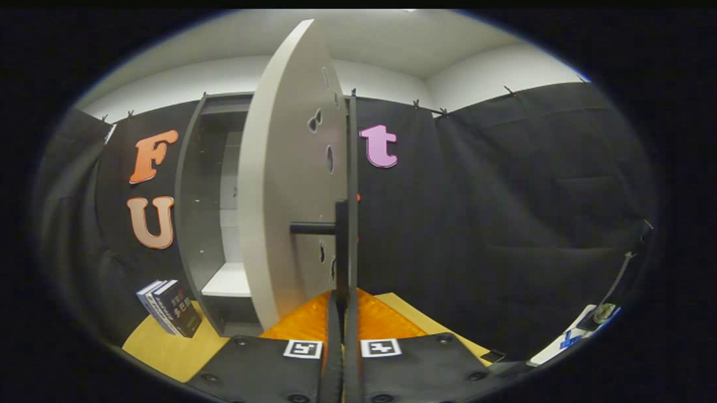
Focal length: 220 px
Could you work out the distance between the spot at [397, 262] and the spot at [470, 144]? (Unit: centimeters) 86.5 centimeters.
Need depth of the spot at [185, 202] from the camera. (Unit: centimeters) 37.1 centimeters.
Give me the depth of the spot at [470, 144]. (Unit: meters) 1.085 meters.
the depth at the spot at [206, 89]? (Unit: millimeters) 1258 millimeters.
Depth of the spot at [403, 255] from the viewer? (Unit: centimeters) 107.2 centimeters.
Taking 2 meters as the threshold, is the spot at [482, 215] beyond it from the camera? No.
